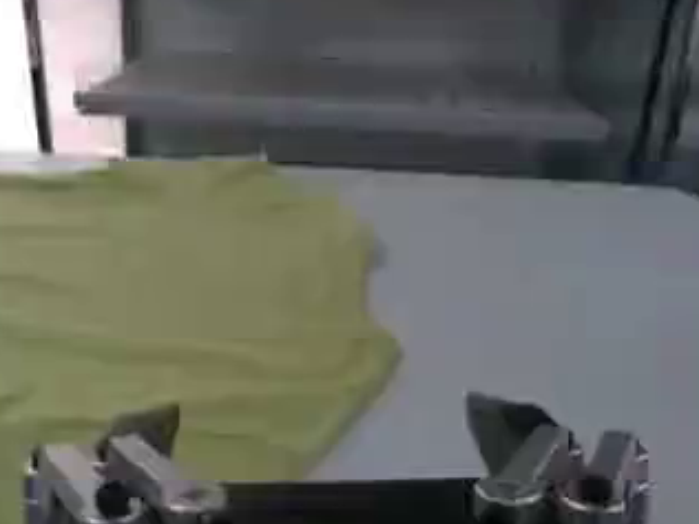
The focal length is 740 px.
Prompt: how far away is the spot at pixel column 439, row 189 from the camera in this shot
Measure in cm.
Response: about 68.3 centimetres

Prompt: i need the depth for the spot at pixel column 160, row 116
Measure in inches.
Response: about 49.6 inches

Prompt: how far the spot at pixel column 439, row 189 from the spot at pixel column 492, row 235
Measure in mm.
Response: about 112 millimetres

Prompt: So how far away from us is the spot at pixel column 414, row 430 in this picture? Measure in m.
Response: about 0.352 metres

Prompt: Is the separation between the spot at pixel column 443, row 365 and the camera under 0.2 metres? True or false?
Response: false

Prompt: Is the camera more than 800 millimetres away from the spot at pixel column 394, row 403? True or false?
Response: false

